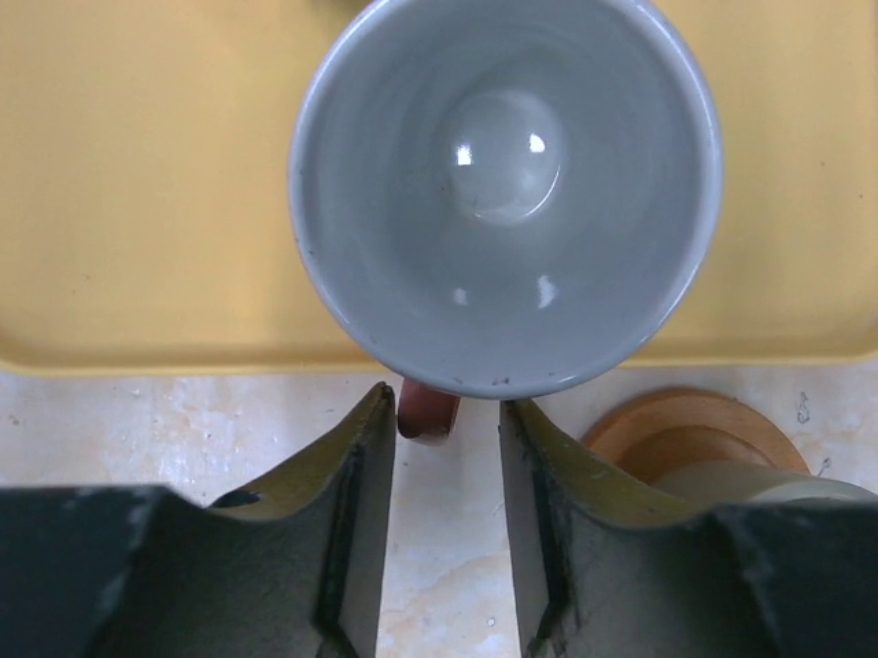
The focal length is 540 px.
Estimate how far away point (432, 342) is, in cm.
11.2
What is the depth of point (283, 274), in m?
0.166
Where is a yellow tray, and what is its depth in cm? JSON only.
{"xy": [151, 261], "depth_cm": 16.3}
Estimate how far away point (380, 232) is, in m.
0.119
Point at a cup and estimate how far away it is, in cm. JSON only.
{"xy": [508, 161], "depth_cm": 14.2}
